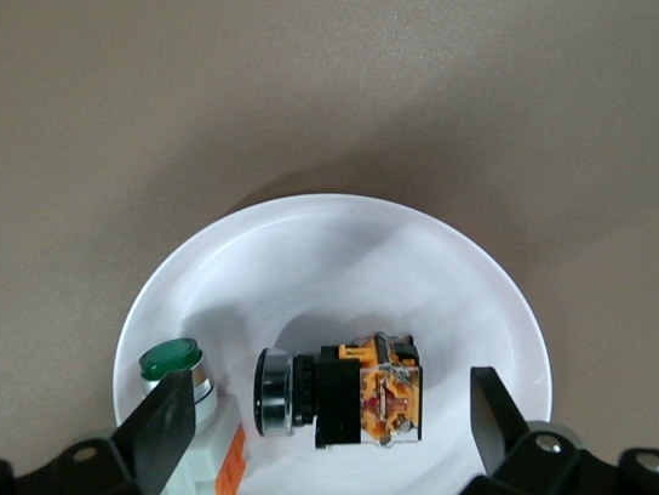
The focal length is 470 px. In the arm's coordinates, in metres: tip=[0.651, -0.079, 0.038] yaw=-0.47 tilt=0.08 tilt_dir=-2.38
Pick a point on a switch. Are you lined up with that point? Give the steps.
Switch: at (341, 390)
Where the gripper would land: (340, 316)
Gap right in the image ≈ 0.001 m
Gap up in the image ≈ -0.020 m
Image right, in the arm's axes = (cos(yaw), sin(yaw)) = (cos(-0.47), sin(-0.47)) = (0.892, -0.453)
Image up, in the arm's axes = (-sin(yaw), cos(yaw)) = (0.453, 0.892)
Move = gap right × image right + gap up × image up = 0.001 × (0.892, -0.453) + (-0.020) × (0.453, 0.892) = (-0.008, -0.018) m
Target = tip + move = (0.651, -0.079) + (-0.008, -0.018) = (0.643, -0.097) m
Length of the move = √((-0.008)² + (-0.018)²) = 0.01970 m
Lined up (within 0.02 m)? 0.01970 < 0.02, so yes
